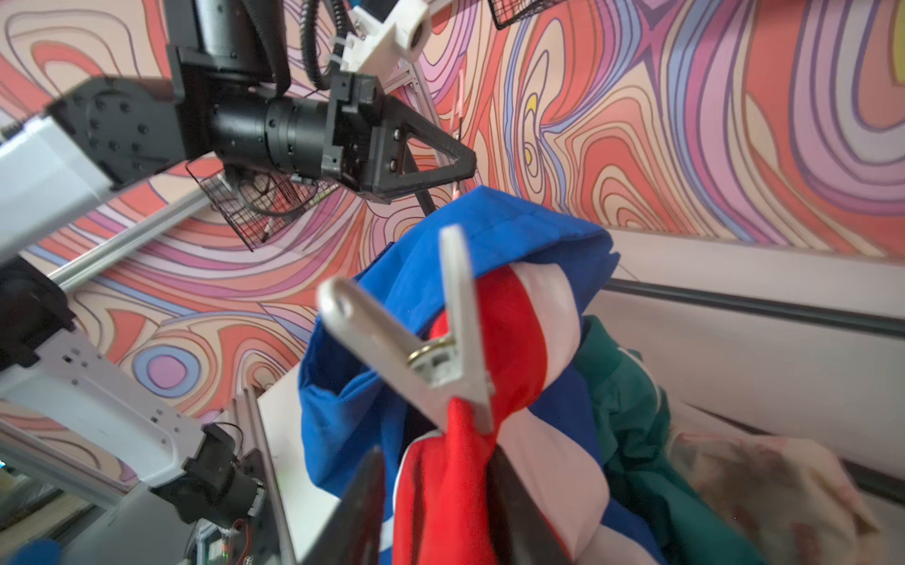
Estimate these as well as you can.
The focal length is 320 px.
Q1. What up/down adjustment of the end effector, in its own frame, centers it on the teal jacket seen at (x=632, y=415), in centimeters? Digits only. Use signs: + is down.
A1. 10.5

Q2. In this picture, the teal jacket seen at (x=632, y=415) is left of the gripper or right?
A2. right

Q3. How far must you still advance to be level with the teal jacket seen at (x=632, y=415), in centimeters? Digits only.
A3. 11.2

